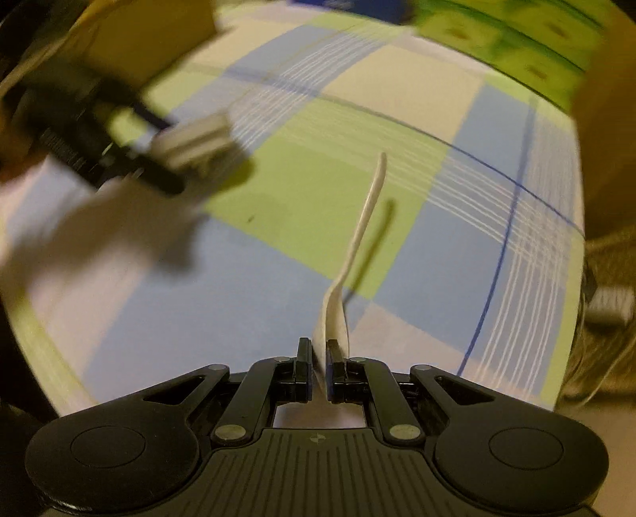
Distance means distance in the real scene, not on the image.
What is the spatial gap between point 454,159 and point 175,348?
0.27 metres

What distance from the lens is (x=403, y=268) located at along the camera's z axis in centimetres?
19.4

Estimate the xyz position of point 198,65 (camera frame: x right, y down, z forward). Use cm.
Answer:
(-16.2, -28.9, 31.1)

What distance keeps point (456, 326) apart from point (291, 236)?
0.417 ft

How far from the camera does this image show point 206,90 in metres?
0.28

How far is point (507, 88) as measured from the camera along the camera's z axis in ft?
0.92

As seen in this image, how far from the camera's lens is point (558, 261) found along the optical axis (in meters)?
0.19

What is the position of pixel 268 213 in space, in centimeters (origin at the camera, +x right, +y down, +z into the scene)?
(-3.5, -4.5, 21.2)

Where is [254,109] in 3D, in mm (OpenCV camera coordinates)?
(-62, -165, 261)

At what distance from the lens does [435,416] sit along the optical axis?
0.210ft

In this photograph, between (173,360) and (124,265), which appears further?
(124,265)

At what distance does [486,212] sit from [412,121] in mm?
114

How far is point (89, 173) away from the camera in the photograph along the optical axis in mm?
114

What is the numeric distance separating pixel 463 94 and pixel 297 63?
20.2 centimetres

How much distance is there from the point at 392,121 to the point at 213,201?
0.18 m

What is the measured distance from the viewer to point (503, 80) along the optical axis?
0.29 metres

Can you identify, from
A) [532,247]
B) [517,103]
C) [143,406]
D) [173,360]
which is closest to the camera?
[143,406]

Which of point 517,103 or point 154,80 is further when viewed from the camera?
point 154,80

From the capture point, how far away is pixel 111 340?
0.581 feet

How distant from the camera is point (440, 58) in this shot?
0.990 ft

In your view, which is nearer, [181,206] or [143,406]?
[143,406]

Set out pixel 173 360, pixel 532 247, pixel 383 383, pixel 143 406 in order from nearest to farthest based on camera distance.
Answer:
pixel 143 406
pixel 383 383
pixel 173 360
pixel 532 247

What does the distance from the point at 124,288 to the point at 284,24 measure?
450mm
